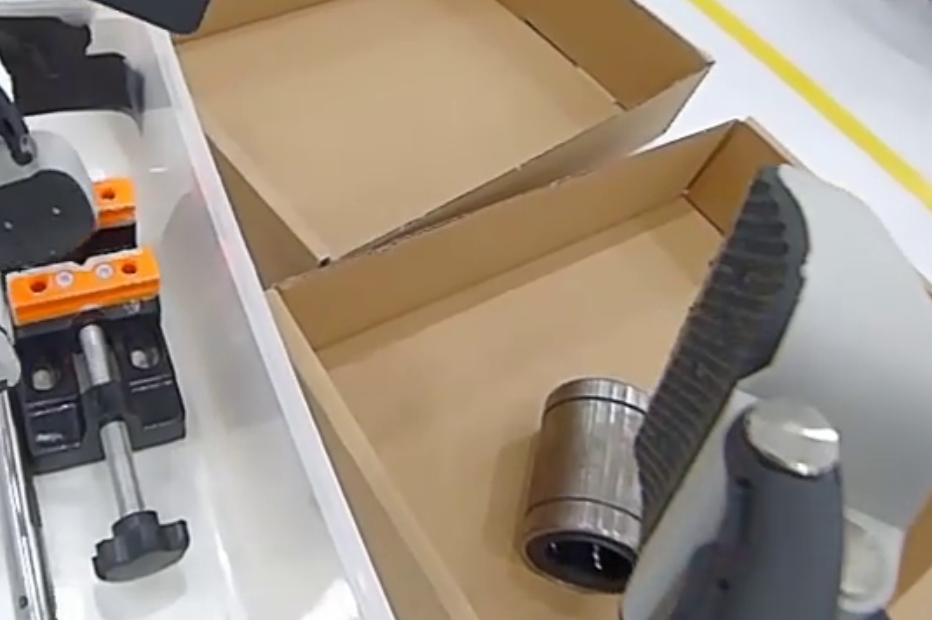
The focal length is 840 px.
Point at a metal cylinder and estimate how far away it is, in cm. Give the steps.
Location: (579, 485)
Edge pixels: (568, 586), (609, 378)
Span in the image = √((609 − 568)² + (586 − 378)²) = 212 px
Real span ≈ 8.5 cm
Depth = focal length × real span / span in the image = 840 × 8.5 / 212 = 33.7 cm
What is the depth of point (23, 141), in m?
0.268
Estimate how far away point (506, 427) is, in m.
0.382
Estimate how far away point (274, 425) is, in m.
0.271
